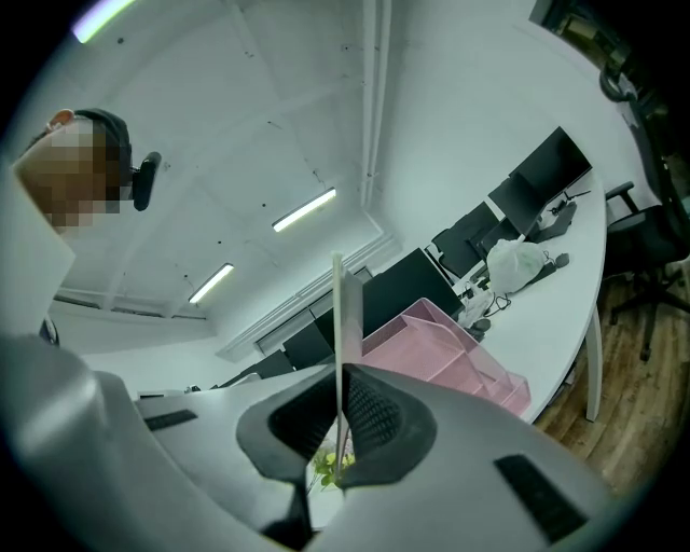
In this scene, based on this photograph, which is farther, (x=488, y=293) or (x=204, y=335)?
(x=204, y=335)

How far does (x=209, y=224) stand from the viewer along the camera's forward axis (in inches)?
81.40

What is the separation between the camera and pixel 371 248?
11.482 feet

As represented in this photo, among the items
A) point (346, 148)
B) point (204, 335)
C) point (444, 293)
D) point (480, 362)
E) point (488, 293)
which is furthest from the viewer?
point (204, 335)

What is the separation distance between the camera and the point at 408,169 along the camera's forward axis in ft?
7.119

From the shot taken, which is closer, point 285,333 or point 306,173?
point 306,173

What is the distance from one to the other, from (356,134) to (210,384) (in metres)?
5.540

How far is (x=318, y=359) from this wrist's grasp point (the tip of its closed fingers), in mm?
1028

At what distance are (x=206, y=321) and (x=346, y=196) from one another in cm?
475.4

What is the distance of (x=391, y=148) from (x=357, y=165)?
0.935 metres

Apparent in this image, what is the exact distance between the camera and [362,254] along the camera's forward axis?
3.519 meters

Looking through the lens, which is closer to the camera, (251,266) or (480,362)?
(480,362)

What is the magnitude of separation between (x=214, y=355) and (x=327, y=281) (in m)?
3.259

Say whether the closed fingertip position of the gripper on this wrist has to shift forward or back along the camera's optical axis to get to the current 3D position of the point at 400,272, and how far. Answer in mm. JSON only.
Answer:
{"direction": "forward", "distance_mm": 524}

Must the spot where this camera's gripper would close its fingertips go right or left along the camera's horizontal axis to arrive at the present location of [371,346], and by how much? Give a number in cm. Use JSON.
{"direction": "right", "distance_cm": 8.7}

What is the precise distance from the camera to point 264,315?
3.222 m

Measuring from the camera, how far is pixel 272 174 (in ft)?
6.881

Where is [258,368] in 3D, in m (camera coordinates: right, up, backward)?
(-0.585, -0.599, -0.932)

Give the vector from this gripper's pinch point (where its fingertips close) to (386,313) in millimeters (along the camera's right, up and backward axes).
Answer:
(161, -79, -495)

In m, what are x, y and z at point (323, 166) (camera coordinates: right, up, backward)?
(-0.384, 1.967, -2.520)

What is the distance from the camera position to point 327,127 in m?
1.892

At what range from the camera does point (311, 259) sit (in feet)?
11.680

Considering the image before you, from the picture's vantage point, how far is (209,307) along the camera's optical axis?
3.462 m

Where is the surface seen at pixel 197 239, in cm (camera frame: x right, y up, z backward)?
(-243.3, 63.6, -209.9)

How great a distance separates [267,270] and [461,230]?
11.972 feet

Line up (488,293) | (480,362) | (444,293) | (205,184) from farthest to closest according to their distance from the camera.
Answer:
1. (205,184)
2. (488,293)
3. (444,293)
4. (480,362)

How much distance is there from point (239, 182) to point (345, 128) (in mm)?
1817
